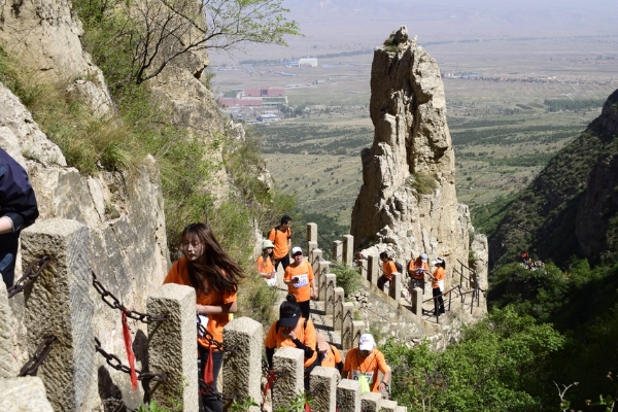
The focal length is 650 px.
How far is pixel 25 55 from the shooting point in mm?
7422

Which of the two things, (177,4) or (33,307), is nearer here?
(33,307)

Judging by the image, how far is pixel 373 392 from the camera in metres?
7.18

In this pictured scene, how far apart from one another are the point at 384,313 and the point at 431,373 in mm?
4379

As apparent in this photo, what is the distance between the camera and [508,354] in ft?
50.2

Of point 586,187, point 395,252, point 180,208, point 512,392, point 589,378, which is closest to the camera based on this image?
point 180,208

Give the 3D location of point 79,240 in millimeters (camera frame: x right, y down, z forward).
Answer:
(-1227, 185, 3473)

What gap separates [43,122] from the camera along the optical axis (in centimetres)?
629

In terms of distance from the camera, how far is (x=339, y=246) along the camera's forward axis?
54.9 ft

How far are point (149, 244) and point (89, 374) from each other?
2.69 m

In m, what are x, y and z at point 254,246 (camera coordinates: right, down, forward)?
(-1.05, 0.79, 12.61)

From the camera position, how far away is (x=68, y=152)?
5875 mm

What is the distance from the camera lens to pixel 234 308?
5082mm

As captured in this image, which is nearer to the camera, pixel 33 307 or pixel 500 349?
pixel 33 307

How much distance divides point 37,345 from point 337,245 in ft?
44.0

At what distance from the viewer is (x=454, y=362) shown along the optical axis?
42.7 ft

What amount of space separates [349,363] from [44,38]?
208 inches

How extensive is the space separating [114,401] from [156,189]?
9.99 feet

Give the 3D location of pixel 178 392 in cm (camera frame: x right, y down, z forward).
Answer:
(-89, 128, 443)

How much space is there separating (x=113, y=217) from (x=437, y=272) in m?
11.6

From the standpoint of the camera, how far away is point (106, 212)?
5797 millimetres

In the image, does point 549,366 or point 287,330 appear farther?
point 549,366

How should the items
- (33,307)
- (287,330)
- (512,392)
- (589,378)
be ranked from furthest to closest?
(589,378)
(512,392)
(287,330)
(33,307)
